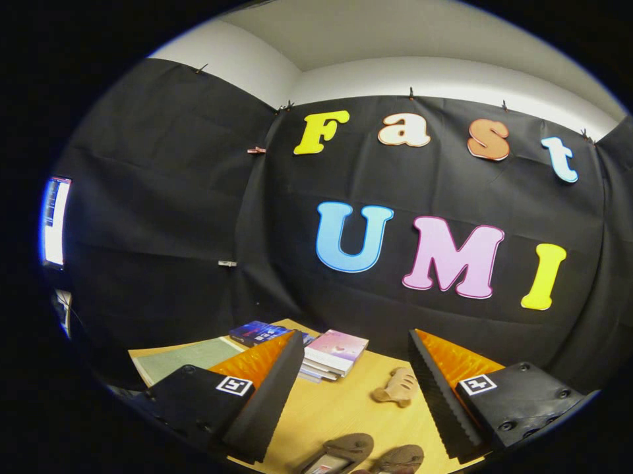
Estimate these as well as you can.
- can see the dark blue cover: yes
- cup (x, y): not in this picture
